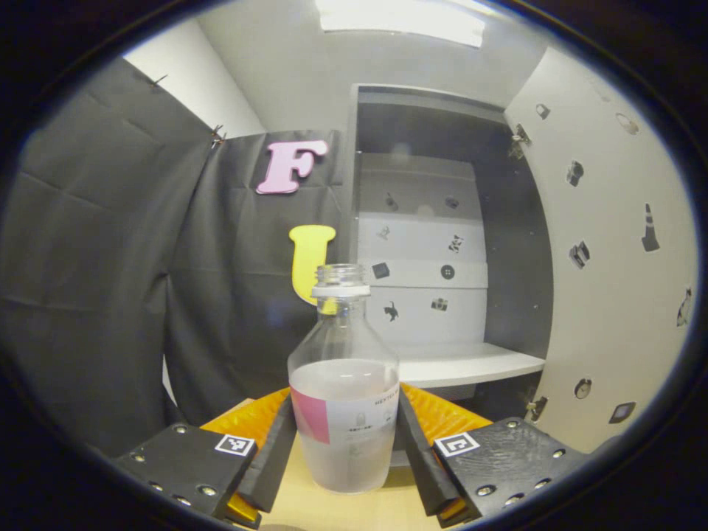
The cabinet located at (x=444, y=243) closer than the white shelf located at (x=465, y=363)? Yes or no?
No

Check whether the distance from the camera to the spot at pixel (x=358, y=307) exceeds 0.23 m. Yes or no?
No

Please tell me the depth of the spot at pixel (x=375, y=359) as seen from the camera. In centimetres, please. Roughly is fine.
Roughly 10 cm

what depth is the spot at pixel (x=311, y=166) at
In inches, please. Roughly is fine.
Roughly 38 in

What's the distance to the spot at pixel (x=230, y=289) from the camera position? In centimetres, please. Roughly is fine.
Roughly 82 cm

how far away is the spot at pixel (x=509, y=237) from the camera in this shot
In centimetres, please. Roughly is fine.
Roughly 49 cm

